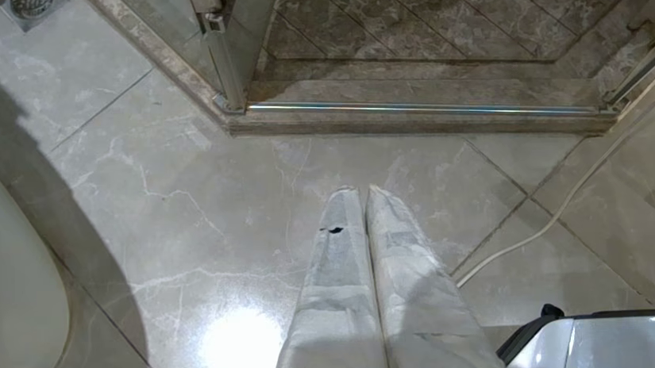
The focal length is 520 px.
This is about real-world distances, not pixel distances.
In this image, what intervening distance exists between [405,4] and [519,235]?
0.448 m

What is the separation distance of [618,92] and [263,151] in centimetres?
56.3

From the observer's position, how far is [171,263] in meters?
0.798

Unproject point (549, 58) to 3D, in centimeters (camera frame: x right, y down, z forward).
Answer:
(37.6, -21.3, 90.6)

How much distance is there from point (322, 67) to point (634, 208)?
21.90 inches

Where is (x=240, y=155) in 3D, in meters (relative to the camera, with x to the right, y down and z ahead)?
(-0.144, -0.046, 0.864)

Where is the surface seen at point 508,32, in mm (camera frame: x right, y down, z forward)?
(312, -260, 923)

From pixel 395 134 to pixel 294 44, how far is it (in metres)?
0.236

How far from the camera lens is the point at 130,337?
758 millimetres

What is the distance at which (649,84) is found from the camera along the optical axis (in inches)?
32.48

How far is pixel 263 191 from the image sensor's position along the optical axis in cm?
84.2

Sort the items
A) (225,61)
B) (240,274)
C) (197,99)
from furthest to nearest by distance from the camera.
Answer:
(197,99) > (240,274) > (225,61)

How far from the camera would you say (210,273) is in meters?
0.794

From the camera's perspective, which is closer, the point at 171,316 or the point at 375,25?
the point at 171,316

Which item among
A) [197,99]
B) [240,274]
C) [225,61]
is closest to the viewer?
[225,61]

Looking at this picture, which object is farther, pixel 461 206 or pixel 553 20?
pixel 553 20

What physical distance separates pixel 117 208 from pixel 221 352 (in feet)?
0.958

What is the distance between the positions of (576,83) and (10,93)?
38.10 inches

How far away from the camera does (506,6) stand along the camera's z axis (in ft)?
3.087

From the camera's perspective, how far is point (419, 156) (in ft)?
2.833

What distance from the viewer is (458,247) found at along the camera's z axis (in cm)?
80.9

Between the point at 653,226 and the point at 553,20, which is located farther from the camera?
the point at 553,20

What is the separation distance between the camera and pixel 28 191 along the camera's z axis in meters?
0.841
